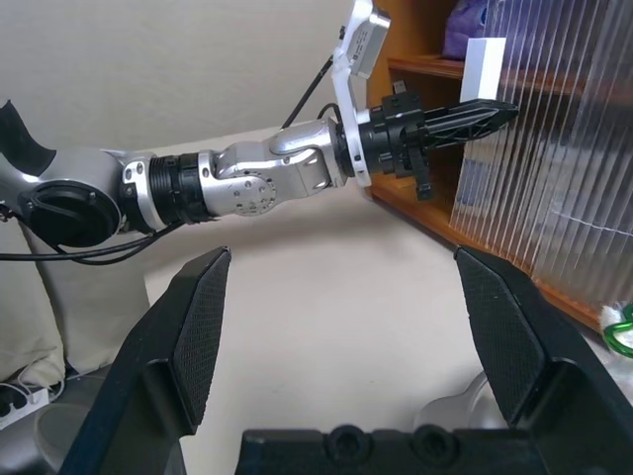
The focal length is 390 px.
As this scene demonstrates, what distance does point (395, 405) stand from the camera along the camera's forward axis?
0.221m

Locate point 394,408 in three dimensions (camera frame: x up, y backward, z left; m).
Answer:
(-0.097, -0.219, -0.047)

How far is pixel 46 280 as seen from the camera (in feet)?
3.004

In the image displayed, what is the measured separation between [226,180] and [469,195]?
19.2 centimetres

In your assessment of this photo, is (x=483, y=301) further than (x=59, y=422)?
No

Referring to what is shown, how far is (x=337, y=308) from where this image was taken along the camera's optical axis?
29.5 cm

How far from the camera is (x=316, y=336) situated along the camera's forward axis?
272 millimetres

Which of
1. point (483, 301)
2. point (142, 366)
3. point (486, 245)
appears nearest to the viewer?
point (142, 366)

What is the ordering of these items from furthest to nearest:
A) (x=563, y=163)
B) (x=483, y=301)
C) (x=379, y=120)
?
1. (x=379, y=120)
2. (x=563, y=163)
3. (x=483, y=301)

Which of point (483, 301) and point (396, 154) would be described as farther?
point (396, 154)

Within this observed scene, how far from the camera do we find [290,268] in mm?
345

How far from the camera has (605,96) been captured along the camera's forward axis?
20.8cm

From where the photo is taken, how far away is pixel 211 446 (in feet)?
0.682

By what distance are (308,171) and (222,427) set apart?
0.182 meters

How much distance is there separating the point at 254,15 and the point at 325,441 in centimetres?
99.1

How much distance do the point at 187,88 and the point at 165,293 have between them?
0.916 meters

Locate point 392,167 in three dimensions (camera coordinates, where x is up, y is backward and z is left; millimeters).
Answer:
(51, -283, -59)

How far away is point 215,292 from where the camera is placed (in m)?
0.095

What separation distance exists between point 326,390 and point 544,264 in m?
0.172

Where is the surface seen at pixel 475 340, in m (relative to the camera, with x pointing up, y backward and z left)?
(-0.025, -0.095, -0.040)

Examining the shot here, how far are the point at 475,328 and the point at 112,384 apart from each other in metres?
0.080

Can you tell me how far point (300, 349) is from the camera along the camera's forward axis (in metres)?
0.263

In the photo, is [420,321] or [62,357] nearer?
[420,321]
